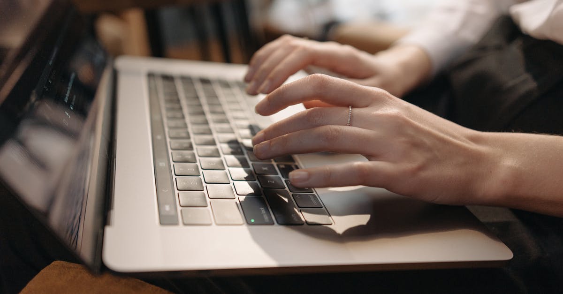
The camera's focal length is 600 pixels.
the laptop keyboard depth value	49.5 centimetres
